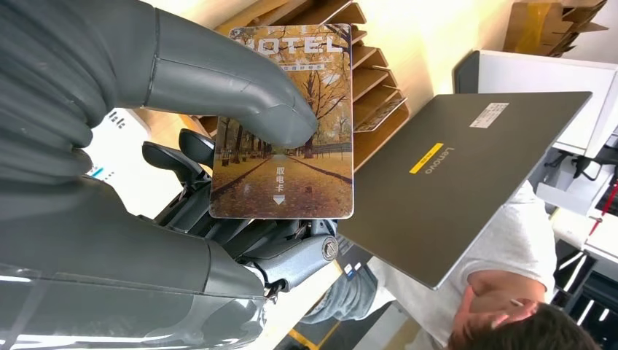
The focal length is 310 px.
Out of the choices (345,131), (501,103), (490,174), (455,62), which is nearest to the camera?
(345,131)

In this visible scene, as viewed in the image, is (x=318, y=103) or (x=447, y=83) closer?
(x=318, y=103)

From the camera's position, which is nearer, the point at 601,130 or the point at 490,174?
the point at 490,174

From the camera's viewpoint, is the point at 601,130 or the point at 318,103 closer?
the point at 318,103

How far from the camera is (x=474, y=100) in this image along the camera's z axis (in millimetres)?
549

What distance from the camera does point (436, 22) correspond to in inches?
21.88

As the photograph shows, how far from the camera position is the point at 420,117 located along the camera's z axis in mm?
591

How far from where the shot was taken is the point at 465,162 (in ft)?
1.443

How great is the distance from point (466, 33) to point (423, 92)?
15.9 centimetres

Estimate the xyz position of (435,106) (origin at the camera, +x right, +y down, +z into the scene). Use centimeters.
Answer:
(24.3, -13.9, 59.7)

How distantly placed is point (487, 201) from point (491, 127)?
15.8 centimetres

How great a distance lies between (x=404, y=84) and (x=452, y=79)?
173 mm

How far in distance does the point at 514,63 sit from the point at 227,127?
72.0 cm

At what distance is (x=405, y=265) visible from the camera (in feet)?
1.183

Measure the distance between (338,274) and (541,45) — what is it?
709mm

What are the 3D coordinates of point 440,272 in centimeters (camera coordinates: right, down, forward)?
(14.1, 9.9, 33.2)

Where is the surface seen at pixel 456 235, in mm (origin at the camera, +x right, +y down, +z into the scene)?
(169, 64, 357)

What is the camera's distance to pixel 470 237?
34.5 centimetres

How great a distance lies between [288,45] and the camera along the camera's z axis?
12.9 centimetres

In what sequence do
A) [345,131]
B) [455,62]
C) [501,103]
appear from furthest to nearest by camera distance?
[455,62] → [501,103] → [345,131]

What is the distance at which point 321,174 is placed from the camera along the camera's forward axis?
0.121 metres

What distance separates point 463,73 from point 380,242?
0.468m

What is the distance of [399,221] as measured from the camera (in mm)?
418
